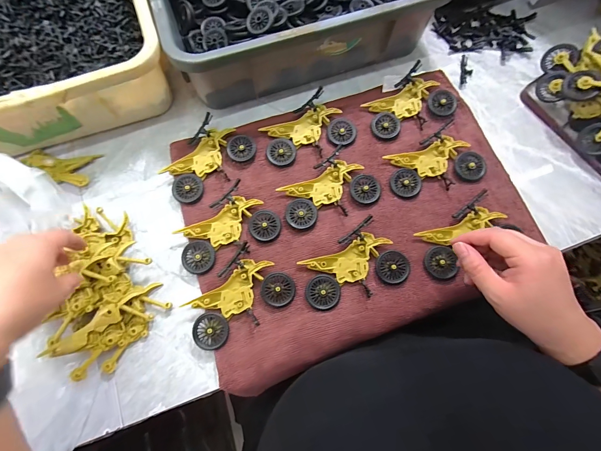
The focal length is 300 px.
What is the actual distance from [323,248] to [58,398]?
0.304m

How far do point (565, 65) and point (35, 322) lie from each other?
63.3cm

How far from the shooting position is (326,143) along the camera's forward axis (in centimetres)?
40.2

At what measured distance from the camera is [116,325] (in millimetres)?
318

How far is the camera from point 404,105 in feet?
1.354

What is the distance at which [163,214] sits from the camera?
1.231ft

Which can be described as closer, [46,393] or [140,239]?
[46,393]

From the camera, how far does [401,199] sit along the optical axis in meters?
0.379

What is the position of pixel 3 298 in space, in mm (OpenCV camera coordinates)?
(-196, 48, 194)

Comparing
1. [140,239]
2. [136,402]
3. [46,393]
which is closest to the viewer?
[46,393]

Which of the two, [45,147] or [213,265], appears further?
[45,147]

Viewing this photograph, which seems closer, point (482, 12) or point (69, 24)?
point (69, 24)

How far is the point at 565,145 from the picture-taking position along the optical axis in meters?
0.412

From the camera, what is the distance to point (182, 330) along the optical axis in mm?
332

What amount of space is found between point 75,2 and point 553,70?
0.644 metres

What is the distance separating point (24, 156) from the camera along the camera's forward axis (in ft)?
1.252

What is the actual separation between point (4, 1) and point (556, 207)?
760mm

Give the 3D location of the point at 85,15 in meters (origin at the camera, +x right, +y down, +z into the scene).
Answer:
(-0.289, -0.282, 0.404)

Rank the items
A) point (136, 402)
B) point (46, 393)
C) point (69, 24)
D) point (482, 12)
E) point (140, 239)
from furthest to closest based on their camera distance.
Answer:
point (482, 12), point (69, 24), point (140, 239), point (136, 402), point (46, 393)

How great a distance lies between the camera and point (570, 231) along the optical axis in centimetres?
38.1

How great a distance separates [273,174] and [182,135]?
140 mm

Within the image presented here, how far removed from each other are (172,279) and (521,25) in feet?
1.935

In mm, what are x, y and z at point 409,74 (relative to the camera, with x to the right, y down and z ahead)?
(146, -202, 416)
